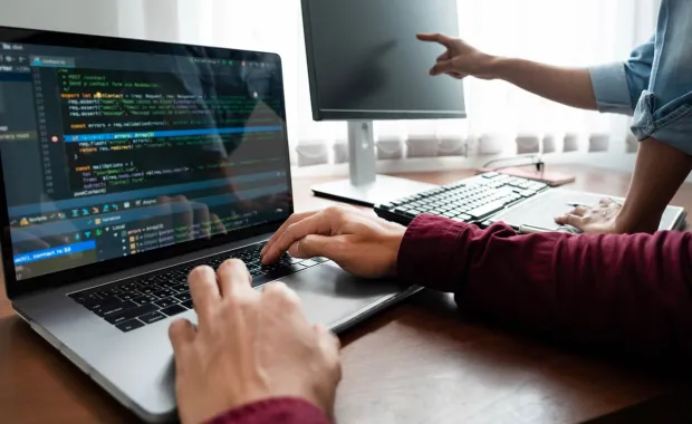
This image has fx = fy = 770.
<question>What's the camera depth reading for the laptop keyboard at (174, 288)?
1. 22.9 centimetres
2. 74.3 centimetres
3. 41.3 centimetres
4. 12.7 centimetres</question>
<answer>2. 74.3 centimetres</answer>
